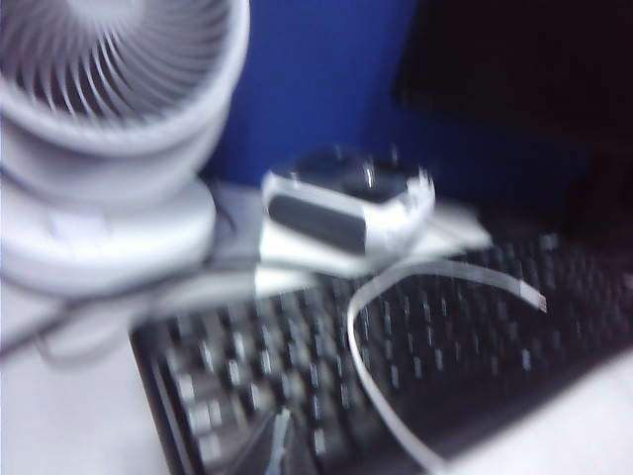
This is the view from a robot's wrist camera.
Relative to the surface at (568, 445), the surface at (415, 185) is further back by 0.177 m.
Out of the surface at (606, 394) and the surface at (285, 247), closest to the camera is the surface at (606, 394).
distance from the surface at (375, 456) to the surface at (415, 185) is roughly 0.299 m
